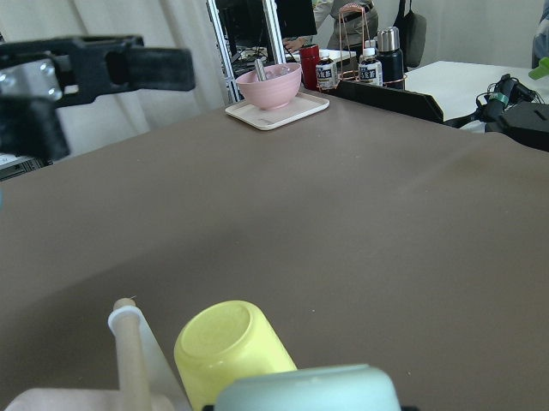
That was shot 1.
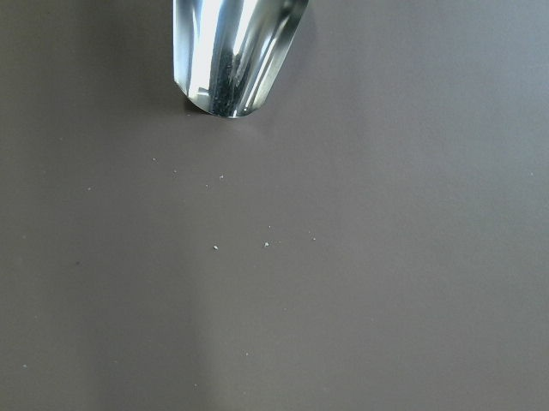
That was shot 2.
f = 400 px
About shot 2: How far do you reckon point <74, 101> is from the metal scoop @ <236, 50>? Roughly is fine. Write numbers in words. thirteen centimetres
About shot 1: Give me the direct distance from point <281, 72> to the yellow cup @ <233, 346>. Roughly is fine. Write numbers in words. one hundred twelve centimetres
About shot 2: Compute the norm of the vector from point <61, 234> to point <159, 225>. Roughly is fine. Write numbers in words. eight centimetres
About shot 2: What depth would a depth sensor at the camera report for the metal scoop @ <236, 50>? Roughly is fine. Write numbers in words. twenty-nine centimetres
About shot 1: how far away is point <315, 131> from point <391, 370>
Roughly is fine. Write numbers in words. sixty-six centimetres
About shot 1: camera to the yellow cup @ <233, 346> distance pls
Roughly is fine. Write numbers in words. twenty-two centimetres
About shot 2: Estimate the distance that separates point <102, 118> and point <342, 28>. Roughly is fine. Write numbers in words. twenty centimetres
